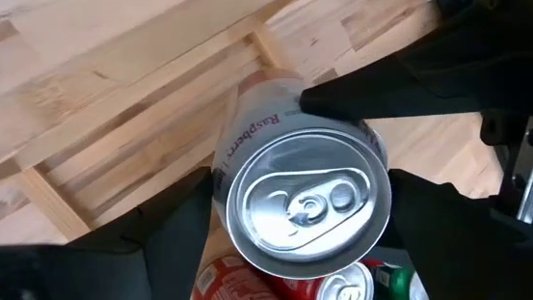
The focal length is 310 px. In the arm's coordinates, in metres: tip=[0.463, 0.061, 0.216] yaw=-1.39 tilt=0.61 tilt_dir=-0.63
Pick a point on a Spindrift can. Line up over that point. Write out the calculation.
Spindrift can: at (304, 185)
Where the gripper would land: (308, 178)
Error right in the image: about -0.006 m
Error up in the image: about -0.001 m
Image right, in the arm's axes = (cos(yaw), sin(yaw)) = (cos(-1.39), sin(-1.39)) = (0.180, -0.984)
Image up, in the arm's axes = (-sin(yaw), cos(yaw)) = (0.984, 0.180)
Move = error right * image right + error up * image up = -0.006 * (0.180, -0.984) + (-0.001) * (0.984, 0.180) = (-0.002, 0.006) m
Goal = tip + move = (0.463, 0.061) + (-0.002, 0.006) = (0.461, 0.067) m
Length of the move = sqrt((-0.002)^2 + 0.006^2) = 0.006 m
Lined up before the move (within 0.02 m)? 0.006 < 0.02, so yes
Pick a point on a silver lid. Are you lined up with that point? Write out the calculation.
Silver lid: at (348, 285)
Where the gripper would land: (308, 178)
Error right in the image: about 0.093 m
Error up in the image: about -0.093 m
Image right, in the arm's axes = (cos(yaw), sin(yaw)) = (cos(-1.39), sin(-1.39)) = (0.180, -0.984)
Image up, in the arm's axes = (-sin(yaw), cos(yaw)) = (0.984, 0.180)
Move = error right * image right + error up * image up = 0.093 * (0.180, -0.984) + (-0.093) * (0.984, 0.180) = (-0.075, -0.108) m
Goal = tip + move = (0.463, 0.061) + (-0.075, -0.108) = (0.388, -0.047) m
Length of the move = sqrt((-0.075)^2 + (-0.108)^2) = 0.131 m
Lined up (within 0.02 m)? 0.131 >= 0.02, so no
